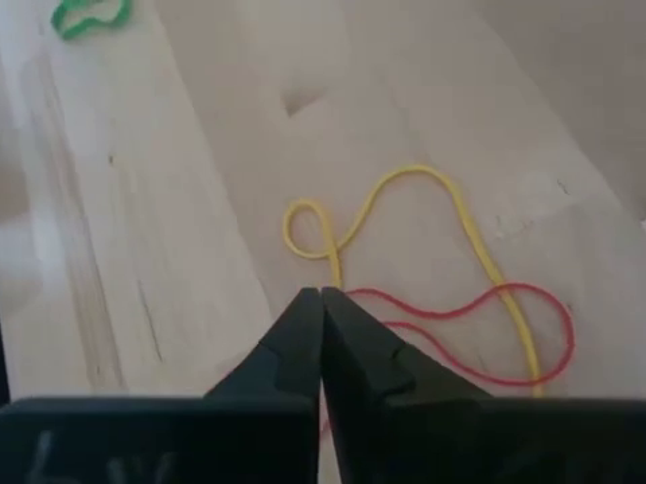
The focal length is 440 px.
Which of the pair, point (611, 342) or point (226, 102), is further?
point (226, 102)

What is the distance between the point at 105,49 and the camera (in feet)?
0.909

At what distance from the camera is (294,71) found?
0.728 feet

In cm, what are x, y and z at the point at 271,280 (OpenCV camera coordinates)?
(-2.5, 1.8, 20.4)

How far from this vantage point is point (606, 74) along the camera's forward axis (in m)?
0.174

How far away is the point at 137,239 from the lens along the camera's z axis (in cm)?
23.6

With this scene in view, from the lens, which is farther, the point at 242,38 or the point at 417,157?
the point at 242,38

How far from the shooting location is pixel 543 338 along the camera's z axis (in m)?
0.164

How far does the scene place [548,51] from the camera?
0.598ft

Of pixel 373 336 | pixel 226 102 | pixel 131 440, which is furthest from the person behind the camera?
pixel 226 102

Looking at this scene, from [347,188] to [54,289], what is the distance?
0.623 feet

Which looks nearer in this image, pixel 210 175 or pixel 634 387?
pixel 634 387

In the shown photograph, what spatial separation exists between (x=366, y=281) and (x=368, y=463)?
12.2cm

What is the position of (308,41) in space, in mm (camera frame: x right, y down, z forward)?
(-8, -103, 223)

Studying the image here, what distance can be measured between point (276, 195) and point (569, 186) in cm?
12.1

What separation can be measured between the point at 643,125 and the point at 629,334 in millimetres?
74

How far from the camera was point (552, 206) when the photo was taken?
171mm

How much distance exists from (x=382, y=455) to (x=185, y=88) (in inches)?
9.27

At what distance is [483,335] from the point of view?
170mm

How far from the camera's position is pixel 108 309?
0.770 ft

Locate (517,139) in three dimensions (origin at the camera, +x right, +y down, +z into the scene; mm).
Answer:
(76, -41, 180)

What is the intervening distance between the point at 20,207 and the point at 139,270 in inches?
4.74

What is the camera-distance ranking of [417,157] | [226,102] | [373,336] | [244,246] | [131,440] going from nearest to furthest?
[131,440], [373,336], [417,157], [244,246], [226,102]
